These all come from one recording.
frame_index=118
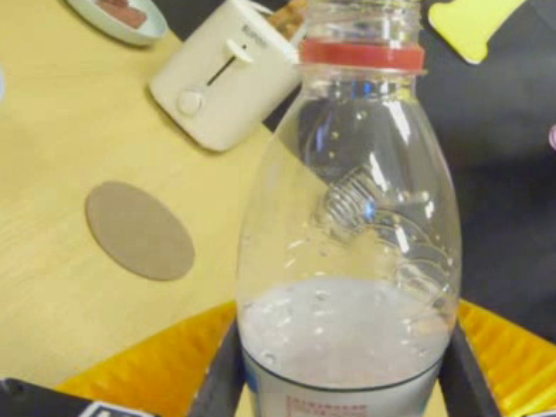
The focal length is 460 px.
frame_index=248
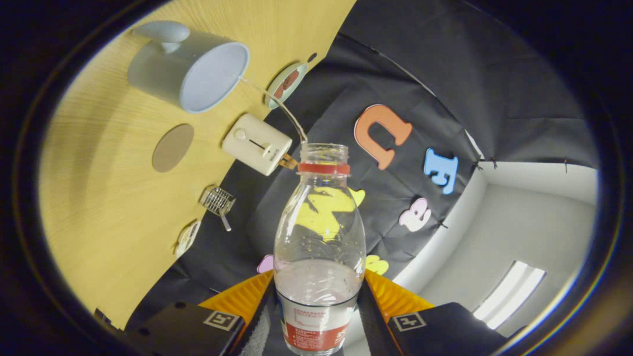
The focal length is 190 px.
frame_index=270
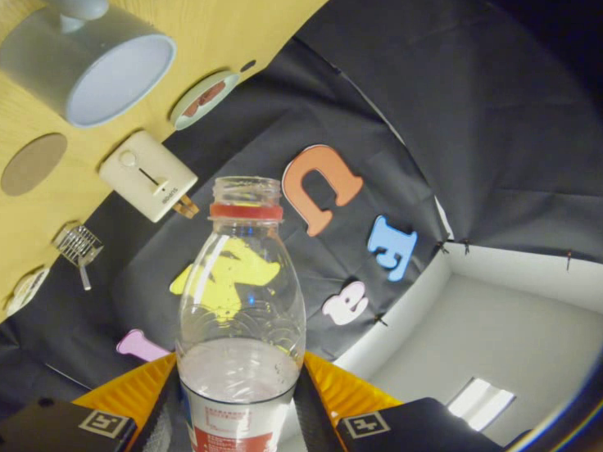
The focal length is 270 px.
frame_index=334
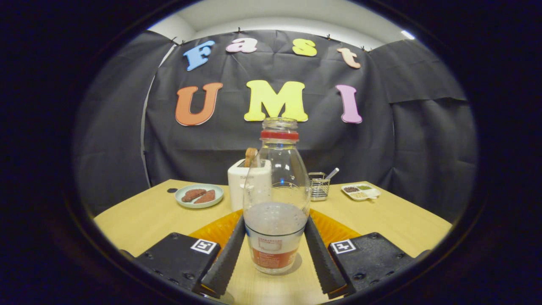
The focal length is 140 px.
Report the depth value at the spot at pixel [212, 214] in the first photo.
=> Around 44.0 cm.
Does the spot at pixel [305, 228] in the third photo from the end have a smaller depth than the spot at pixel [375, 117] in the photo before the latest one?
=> Yes.
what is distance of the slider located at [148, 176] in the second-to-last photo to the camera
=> Around 43.9 cm.
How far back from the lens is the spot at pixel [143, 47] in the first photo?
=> Around 60.4 cm.
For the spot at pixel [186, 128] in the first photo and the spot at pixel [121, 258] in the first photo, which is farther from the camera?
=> The spot at pixel [186, 128] in the first photo.
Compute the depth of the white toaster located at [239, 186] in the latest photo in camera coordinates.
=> Around 35.6 cm.
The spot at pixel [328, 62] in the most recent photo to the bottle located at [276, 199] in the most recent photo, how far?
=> Around 107.0 cm.
